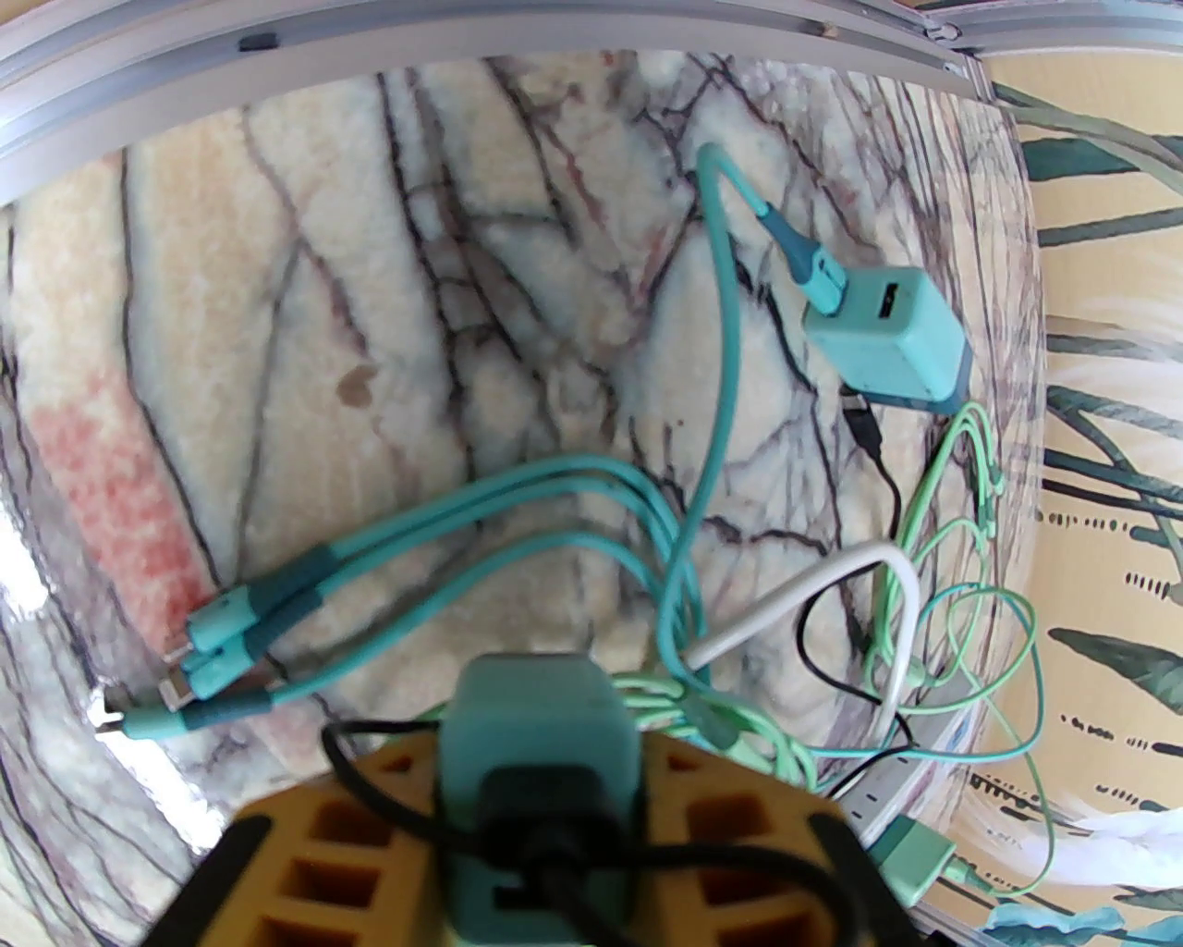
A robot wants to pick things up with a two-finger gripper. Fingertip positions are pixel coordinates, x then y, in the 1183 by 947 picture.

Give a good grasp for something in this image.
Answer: [[825, 404], [871, 249]]

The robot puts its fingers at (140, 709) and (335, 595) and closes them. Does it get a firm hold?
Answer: No

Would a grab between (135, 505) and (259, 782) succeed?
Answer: Yes

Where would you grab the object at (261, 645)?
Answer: [[172, 545], [289, 745]]

